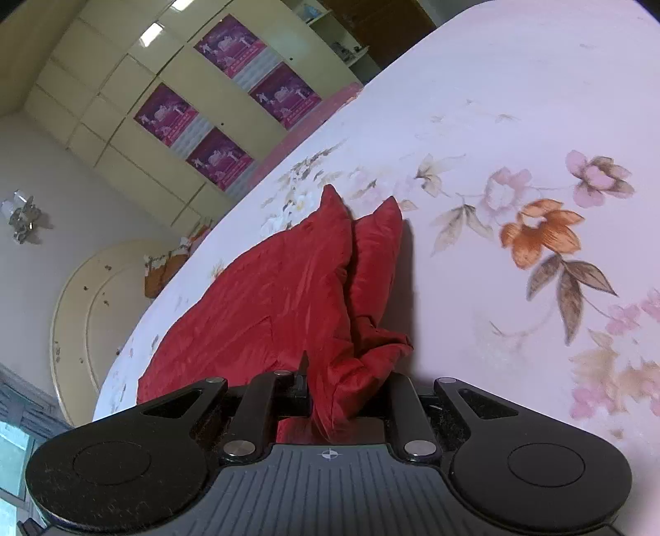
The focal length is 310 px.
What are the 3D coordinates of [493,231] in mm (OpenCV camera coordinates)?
(111, -38, 191)

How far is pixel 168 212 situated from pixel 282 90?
1.437m

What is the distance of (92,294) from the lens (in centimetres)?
141.1

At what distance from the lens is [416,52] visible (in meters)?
0.518

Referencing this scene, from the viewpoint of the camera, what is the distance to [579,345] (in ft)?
0.384

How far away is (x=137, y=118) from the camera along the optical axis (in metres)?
1.848

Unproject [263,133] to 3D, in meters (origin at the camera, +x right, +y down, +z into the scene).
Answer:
(-0.558, -1.228, 2.229)

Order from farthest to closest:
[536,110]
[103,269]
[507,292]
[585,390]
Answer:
1. [103,269]
2. [536,110]
3. [507,292]
4. [585,390]

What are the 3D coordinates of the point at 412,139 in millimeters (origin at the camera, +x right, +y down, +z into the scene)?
(94, -174, 330)

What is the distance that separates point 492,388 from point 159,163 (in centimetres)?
274.9

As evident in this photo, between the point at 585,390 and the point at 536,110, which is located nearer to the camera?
the point at 585,390

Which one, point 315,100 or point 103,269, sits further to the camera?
point 315,100

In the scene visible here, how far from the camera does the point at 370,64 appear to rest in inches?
91.55

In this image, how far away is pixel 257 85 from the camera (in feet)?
6.452

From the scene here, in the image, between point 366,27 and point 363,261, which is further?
point 366,27

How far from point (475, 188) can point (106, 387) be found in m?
1.159

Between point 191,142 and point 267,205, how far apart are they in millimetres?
2140

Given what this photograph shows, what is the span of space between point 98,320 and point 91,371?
330mm

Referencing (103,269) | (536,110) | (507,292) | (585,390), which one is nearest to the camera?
(585,390)

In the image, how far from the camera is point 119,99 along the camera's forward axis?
66.15 inches

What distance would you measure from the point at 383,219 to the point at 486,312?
99 mm

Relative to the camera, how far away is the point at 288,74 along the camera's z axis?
6.457ft

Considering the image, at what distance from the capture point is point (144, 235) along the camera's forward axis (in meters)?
2.132
